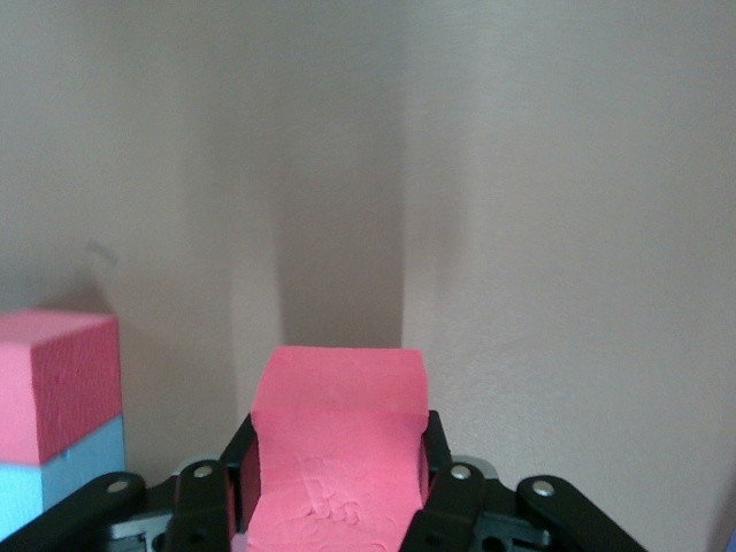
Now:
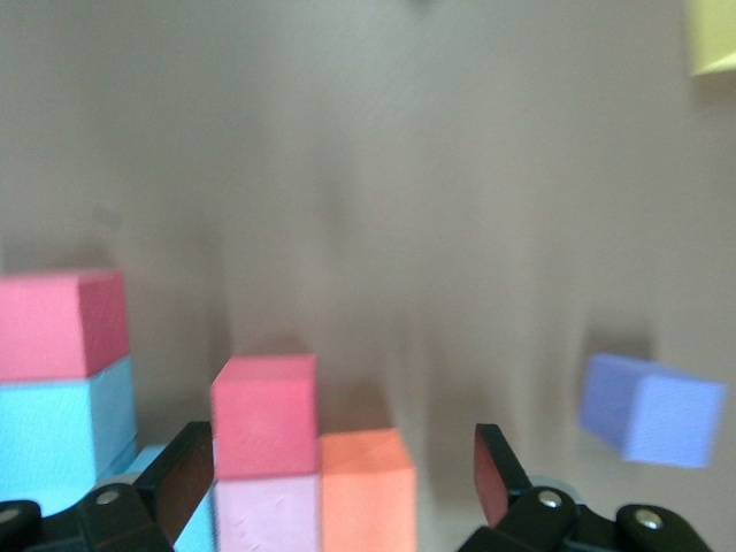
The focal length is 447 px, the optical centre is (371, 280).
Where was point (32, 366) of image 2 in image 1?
out of view
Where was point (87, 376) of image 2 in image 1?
[44, 461]
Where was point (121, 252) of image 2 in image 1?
[117, 294]
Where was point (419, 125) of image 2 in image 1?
[504, 151]
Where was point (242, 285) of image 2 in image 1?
[252, 348]
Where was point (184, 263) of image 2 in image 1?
[186, 314]
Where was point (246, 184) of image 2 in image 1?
[265, 221]
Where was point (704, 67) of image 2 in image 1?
out of view
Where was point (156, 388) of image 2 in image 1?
[149, 456]
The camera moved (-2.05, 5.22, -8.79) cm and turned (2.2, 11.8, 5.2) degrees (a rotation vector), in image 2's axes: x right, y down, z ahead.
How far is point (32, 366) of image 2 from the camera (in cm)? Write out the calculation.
In image 1: out of view, so can't triangulate
Depth by eye: about 24.8 cm
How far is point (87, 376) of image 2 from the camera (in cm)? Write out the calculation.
In image 1: (44, 461)
Lens distortion: small
Corrected for the turn = (44, 461) rotated by (-2.2, -11.8, -5.2) degrees = (-110, 561)
Shift in x = -110 - 87 = -197 px
Pixels from centre = -110 - 371 = -481 px
Depth = (focal length * move right - pixels from centre * move ahead) / shift = (447 * (-2.05) - (-481) * (-8.79)) / (-197) = (-916.35 - 4227.99) / (-197) = -5144.34 / (-197) = 26.1 cm
